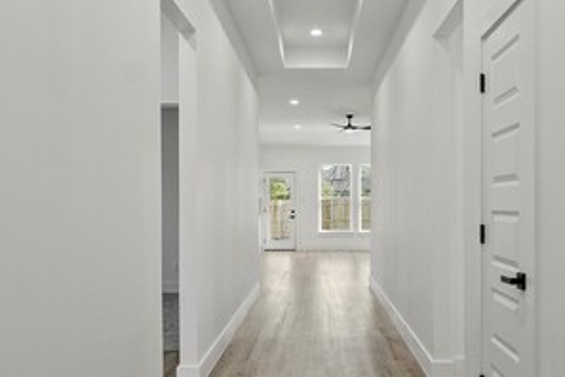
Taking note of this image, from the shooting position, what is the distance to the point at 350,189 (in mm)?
15718

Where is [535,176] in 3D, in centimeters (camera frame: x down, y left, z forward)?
(-4, -91, 220)

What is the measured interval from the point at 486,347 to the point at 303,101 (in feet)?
24.4

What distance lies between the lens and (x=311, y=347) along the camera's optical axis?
5223 mm

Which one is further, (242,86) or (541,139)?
(242,86)

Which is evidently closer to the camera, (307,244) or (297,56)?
(297,56)

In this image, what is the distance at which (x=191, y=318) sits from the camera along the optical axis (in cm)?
408

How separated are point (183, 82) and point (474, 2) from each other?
6.42 ft

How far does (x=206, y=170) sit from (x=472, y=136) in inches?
78.3

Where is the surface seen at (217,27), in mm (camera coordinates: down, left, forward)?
(-1248, 491, 4981)

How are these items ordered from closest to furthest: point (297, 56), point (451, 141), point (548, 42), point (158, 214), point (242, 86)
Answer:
point (548, 42) < point (158, 214) < point (451, 141) < point (242, 86) < point (297, 56)

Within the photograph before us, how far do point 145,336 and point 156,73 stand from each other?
1.22 meters

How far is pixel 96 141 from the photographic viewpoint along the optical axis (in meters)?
2.26

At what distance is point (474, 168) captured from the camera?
3.13m

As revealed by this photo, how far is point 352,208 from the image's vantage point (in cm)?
1570

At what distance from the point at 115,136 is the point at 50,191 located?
0.63 metres

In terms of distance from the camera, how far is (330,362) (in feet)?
15.5

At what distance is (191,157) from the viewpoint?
4.10 m

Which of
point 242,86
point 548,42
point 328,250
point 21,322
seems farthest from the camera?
point 328,250

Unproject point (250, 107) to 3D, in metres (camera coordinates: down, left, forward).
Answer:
(-0.90, 0.35, 7.15)

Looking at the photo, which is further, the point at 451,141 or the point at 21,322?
the point at 451,141

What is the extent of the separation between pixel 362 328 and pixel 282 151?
10.2 meters

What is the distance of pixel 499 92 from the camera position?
105 inches
